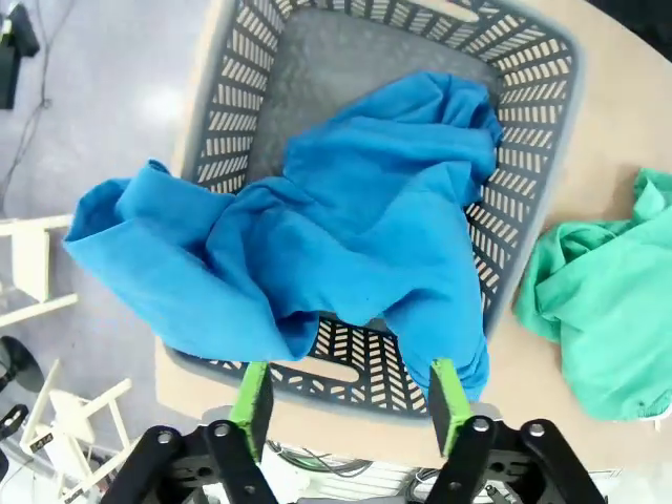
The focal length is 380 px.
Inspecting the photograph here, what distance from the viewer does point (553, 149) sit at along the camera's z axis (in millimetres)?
206

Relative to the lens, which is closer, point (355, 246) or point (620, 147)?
point (355, 246)

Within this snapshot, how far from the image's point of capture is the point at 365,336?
368mm

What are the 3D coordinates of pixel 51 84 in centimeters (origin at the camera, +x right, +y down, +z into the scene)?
(-114.0, -68.4, 112.0)

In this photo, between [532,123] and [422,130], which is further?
[422,130]

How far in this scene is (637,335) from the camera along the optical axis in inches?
11.94

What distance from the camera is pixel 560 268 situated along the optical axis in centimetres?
32.8

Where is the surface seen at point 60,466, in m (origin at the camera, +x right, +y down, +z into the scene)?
(-1.219, 0.941, 1.179)

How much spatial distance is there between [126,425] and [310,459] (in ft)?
4.806

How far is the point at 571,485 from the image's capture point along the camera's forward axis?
6.6 centimetres

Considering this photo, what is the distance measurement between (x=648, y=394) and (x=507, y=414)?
195mm

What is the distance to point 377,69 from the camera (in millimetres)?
300

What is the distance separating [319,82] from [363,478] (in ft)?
2.269

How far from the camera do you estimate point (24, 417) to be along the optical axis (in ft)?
4.098

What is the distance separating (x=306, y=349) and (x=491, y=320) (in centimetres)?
12.8

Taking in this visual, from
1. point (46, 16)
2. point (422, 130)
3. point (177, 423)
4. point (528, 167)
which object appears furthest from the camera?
point (177, 423)

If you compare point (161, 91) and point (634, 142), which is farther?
point (161, 91)

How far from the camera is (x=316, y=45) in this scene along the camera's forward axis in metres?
0.295

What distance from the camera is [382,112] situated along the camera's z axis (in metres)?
0.300

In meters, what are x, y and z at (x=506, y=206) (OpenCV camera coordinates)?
(0.124, -0.035, 0.257)

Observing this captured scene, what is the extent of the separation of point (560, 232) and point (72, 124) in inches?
61.62

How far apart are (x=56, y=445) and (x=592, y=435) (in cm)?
176.1

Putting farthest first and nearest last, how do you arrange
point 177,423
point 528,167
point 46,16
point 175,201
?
1. point 177,423
2. point 46,16
3. point 528,167
4. point 175,201
